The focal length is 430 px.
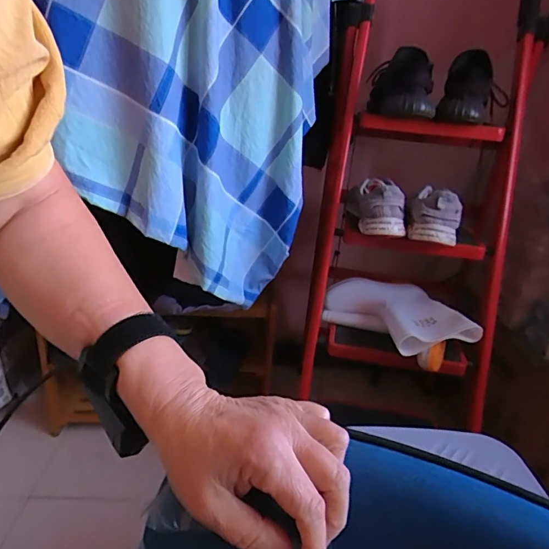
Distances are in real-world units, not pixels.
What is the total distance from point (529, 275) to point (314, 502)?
103.8cm

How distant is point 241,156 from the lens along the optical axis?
0.782m

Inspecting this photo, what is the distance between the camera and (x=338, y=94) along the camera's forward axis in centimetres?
100.6

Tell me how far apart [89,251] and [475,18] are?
105.5 centimetres

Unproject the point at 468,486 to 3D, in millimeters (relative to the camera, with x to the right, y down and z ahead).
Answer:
(123, 134, 274)

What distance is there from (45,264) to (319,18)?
0.795 metres

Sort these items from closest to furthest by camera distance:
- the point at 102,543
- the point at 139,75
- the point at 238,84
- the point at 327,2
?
the point at 139,75 → the point at 238,84 → the point at 327,2 → the point at 102,543

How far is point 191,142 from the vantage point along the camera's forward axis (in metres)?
0.738

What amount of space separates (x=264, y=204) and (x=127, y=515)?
31.98 inches

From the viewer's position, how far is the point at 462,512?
0.860 ft

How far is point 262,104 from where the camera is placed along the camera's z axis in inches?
29.78

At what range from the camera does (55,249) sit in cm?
31.5

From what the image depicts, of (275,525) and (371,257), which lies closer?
(275,525)

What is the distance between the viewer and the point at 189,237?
77.0cm

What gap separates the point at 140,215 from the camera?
71.8 cm

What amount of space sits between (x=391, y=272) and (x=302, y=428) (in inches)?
49.08

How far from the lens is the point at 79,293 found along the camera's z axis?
0.310 meters

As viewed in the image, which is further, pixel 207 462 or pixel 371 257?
pixel 371 257

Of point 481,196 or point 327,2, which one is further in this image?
point 481,196

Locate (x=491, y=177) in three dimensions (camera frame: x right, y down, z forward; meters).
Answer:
(0.509, -0.228, 0.995)

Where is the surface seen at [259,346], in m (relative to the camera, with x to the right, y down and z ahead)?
(-0.039, 0.195, 1.195)

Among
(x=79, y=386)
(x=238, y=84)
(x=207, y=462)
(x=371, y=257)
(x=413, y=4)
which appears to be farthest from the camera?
(x=371, y=257)

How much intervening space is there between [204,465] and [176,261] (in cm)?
58.8
